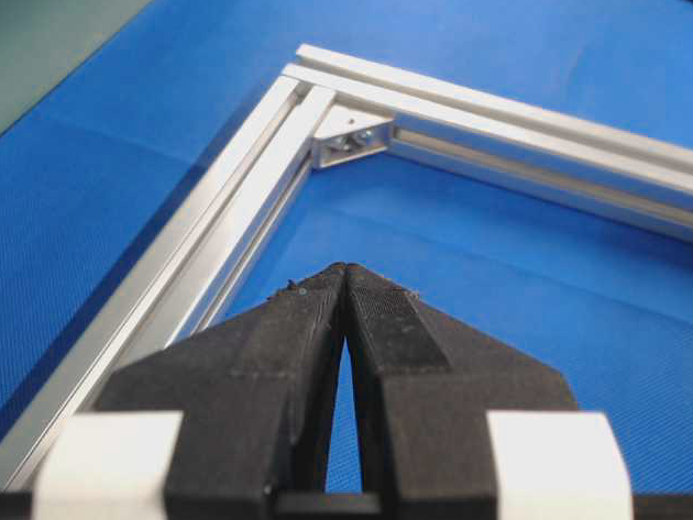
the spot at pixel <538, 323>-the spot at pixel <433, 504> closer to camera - The spot at pixel <433, 504>
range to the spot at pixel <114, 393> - 7.3 cm
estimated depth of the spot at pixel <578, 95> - 39.5 cm
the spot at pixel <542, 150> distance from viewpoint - 31.5 cm
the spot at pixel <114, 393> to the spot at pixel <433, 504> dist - 3.5 cm
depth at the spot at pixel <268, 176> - 30.0 cm
